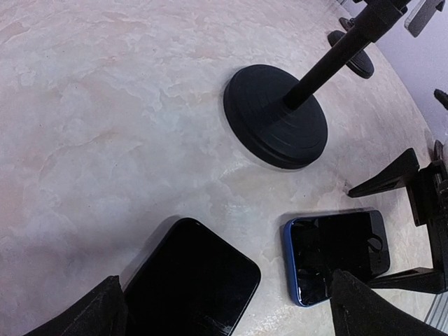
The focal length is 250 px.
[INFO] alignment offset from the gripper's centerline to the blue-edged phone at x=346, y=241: 0.110 m to the right, then 0.061 m down.
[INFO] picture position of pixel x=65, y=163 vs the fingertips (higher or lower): Higher.
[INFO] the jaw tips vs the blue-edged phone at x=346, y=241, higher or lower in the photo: Lower.
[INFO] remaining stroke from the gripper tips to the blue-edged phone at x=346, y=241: 0.088 m.
